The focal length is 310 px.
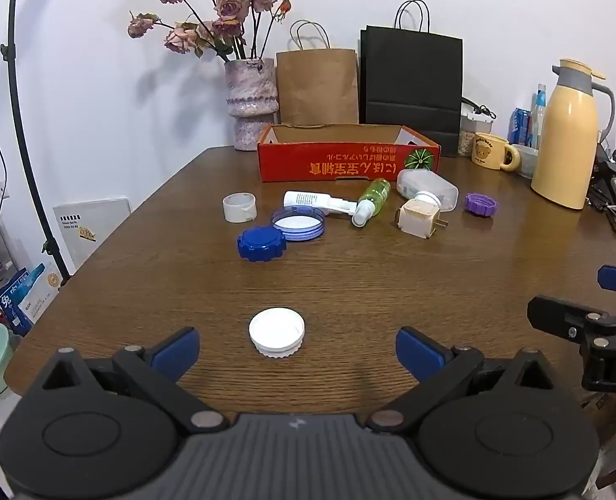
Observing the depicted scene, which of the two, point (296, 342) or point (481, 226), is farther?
point (481, 226)

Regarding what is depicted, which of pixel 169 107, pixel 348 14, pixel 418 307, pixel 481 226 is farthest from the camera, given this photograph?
pixel 169 107

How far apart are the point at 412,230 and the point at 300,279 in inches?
6.37

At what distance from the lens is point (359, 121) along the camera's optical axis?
2.466 ft

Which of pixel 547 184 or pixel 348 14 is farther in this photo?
pixel 348 14

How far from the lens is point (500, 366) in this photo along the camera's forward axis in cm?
8.0

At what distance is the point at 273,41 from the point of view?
0.695 meters

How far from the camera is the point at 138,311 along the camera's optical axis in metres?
0.257

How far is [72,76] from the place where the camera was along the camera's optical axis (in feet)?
2.281

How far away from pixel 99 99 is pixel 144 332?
37.19 inches

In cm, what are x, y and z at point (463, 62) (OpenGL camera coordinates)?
(45.6, 54.6, -69.0)

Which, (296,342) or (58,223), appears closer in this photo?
(296,342)

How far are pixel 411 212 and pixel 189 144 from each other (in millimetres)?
747

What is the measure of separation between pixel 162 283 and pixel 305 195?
21.5 cm

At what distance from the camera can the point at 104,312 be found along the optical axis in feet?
0.833

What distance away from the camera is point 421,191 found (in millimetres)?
392

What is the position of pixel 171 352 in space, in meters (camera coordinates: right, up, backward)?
(-0.051, -0.038, -0.103)

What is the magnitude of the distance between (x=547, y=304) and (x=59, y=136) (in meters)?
1.323

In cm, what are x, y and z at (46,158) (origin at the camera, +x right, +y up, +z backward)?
(-102.6, 36.8, -84.6)

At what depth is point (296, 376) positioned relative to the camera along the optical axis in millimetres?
205

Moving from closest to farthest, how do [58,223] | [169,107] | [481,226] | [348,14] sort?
[481,226], [348,14], [169,107], [58,223]

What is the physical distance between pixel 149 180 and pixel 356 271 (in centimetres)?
87.3

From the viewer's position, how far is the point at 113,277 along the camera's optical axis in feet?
0.993
